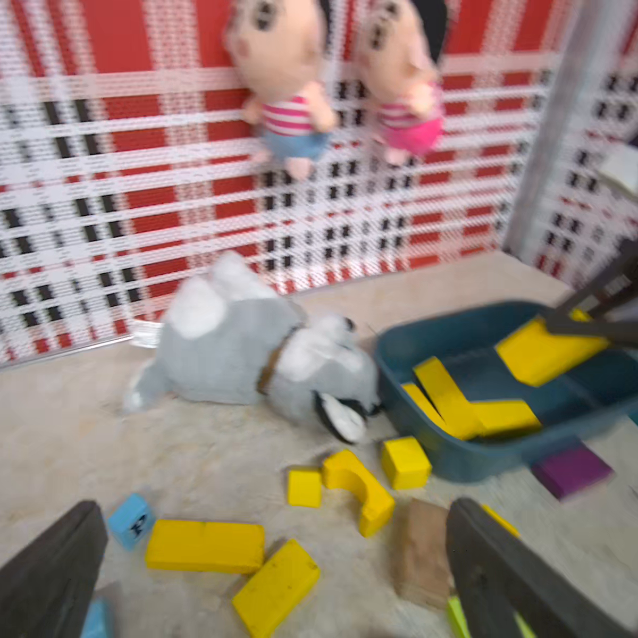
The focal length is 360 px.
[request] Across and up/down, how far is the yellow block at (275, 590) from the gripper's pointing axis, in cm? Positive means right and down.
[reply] (0.2, 19.2)
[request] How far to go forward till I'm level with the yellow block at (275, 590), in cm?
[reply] 8.3
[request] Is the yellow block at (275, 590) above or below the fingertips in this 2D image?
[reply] below
